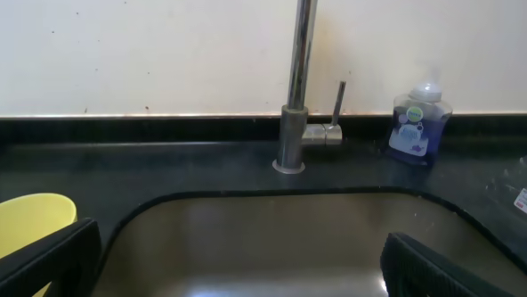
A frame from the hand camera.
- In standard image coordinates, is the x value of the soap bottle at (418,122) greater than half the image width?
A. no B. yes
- B
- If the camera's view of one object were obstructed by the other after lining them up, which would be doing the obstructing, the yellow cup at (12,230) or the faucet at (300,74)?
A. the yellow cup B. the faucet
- A
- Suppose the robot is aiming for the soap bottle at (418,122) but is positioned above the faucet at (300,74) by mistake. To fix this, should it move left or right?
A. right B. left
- A
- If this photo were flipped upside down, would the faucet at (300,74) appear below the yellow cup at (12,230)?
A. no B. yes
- B
